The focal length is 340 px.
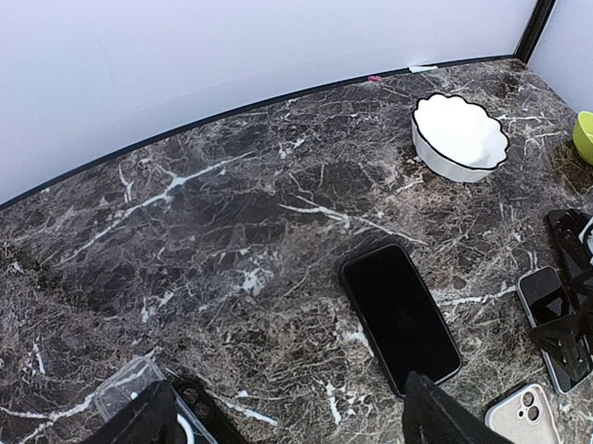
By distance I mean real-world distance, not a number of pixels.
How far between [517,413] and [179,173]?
474 mm

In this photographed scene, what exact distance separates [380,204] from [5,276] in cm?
49.4

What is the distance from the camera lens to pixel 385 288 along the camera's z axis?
0.315 metres

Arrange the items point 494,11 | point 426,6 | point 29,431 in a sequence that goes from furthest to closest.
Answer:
point 494,11 > point 426,6 > point 29,431

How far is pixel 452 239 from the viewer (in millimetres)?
355

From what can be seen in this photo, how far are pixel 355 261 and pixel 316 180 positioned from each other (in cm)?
11.4

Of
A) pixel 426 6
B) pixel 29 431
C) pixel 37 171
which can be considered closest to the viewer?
pixel 29 431

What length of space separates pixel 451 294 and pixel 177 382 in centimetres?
28.6

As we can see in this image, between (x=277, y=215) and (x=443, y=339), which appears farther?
(x=277, y=215)

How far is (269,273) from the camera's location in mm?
335

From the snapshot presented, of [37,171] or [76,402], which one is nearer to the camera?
[76,402]

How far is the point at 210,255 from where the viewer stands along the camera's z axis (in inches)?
13.56

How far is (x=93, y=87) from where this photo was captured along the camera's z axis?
0.347 meters

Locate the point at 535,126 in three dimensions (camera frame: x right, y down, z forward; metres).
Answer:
(0.417, -0.165, 0.464)

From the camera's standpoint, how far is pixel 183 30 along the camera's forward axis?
0.348m

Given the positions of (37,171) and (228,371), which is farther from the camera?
(37,171)

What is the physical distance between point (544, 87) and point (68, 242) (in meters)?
0.885

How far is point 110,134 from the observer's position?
1.358 feet

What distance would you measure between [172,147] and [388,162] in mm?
286

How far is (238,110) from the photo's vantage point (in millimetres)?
460

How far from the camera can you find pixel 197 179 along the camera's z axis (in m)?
0.395

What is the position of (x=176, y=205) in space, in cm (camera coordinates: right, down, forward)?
(-14.1, -1.9, 37.5)

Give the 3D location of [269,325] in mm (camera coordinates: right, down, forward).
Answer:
(-25, 99, 308)
